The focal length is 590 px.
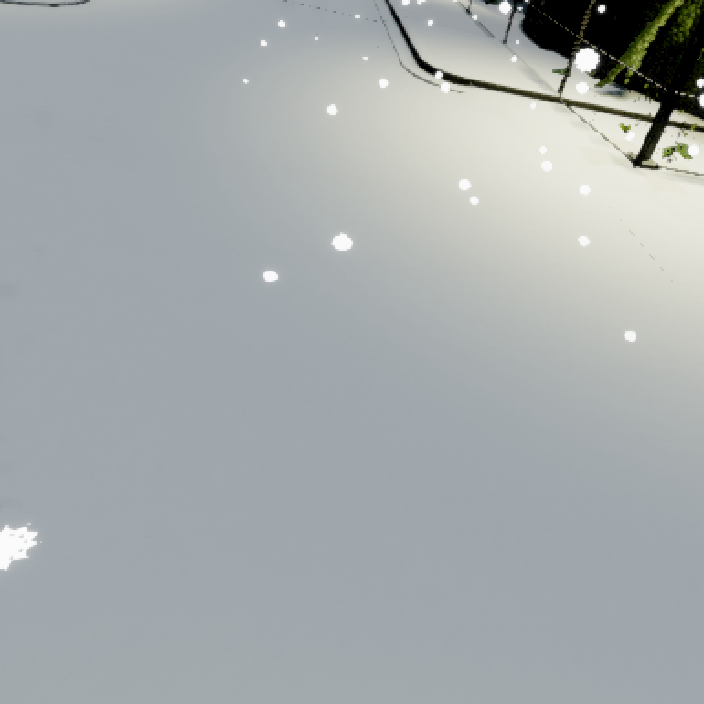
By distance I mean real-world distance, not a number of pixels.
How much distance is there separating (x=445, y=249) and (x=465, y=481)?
11.0 ft

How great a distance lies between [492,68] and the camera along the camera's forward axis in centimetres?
1346

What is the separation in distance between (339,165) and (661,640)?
6704mm

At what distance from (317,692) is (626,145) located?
37.9ft

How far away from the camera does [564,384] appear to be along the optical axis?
5367 millimetres

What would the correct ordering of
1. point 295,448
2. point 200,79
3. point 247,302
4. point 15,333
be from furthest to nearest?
point 200,79
point 247,302
point 15,333
point 295,448

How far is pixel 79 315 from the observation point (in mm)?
5146

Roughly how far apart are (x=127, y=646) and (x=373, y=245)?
450cm

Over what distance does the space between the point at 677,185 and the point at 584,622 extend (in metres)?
9.05

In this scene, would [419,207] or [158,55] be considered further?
[158,55]

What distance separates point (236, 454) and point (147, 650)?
1.27 m

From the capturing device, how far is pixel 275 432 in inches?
178

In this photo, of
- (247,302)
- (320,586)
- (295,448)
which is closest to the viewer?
(320,586)

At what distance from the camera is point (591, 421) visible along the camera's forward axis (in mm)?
5047

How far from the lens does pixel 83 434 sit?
429 centimetres

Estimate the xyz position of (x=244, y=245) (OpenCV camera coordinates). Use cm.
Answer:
(-109, -114, 627)

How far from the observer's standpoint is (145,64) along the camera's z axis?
32.4ft

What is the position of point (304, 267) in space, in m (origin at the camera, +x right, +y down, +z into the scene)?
(-0.46, -0.90, 6.14)

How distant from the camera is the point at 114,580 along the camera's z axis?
361cm

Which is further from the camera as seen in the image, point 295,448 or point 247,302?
point 247,302

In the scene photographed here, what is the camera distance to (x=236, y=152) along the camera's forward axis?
7.94 meters

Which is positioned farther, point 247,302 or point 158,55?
point 158,55

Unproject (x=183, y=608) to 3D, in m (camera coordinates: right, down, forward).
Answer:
(-0.87, 1.35, 3.53)
